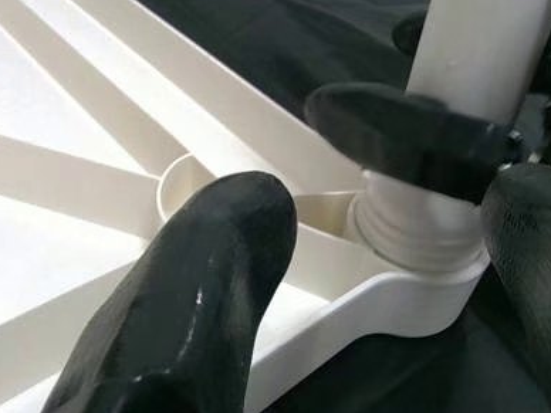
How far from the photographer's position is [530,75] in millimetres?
154

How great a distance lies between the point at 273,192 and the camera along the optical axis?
0.09m

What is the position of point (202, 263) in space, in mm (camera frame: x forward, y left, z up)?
(69, 8, -6)

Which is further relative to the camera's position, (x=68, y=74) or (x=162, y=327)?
(x=68, y=74)

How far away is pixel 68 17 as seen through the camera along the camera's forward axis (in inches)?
12.77

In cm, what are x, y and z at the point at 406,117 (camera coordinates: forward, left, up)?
(15.0, -3.5, 2.4)

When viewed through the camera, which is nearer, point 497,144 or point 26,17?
point 497,144

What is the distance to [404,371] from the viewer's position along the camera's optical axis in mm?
200

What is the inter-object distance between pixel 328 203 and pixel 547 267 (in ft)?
0.43

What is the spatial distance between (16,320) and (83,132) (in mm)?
120

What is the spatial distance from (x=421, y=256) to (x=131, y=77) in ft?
0.56

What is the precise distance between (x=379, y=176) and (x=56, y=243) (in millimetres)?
109

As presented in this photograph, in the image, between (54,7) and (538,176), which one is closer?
(538,176)

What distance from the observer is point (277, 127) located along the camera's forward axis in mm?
238

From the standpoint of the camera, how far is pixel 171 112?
10.37 inches

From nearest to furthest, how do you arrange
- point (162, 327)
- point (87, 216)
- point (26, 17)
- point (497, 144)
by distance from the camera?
point (162, 327) → point (497, 144) → point (87, 216) → point (26, 17)

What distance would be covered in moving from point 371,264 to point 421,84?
0.198ft

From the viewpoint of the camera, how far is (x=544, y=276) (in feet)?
0.25

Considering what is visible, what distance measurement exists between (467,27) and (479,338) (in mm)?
118

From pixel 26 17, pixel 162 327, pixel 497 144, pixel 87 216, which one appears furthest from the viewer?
pixel 26 17

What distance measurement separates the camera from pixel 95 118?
26.2cm

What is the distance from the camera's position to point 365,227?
19.1 centimetres

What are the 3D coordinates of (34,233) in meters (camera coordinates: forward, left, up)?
(0.205, 0.080, -0.009)
